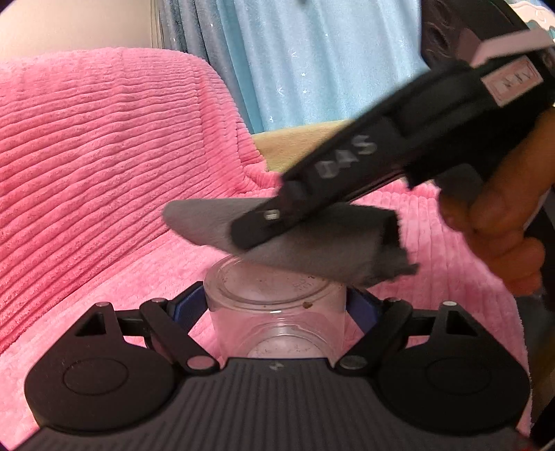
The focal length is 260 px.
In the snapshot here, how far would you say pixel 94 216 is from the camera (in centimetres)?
31.1

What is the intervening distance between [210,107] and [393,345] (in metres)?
0.572

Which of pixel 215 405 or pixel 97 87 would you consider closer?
pixel 215 405

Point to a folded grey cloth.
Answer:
(311,242)

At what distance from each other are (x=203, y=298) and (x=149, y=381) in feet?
0.258

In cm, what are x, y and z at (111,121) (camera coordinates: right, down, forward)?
(-26.4, -17.1, 31.4)

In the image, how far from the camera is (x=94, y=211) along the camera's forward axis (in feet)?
1.016

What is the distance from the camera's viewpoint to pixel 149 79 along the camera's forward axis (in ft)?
1.208

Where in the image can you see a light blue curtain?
[311, 62]

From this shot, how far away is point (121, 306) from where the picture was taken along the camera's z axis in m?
0.293

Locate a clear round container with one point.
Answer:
(273, 309)

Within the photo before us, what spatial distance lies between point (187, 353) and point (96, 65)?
458mm

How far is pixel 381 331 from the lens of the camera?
7.6cm

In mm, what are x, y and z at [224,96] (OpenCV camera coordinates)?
(-135, -319, 546)

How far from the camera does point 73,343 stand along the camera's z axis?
0.184ft

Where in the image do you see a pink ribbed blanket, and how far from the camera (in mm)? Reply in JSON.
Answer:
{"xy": [103, 156], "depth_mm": 310}

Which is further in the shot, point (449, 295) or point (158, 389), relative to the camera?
point (449, 295)

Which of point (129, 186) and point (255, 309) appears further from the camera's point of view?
point (129, 186)

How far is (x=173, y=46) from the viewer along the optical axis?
17.87 inches

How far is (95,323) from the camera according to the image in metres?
0.076

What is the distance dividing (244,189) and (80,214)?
1.324 ft
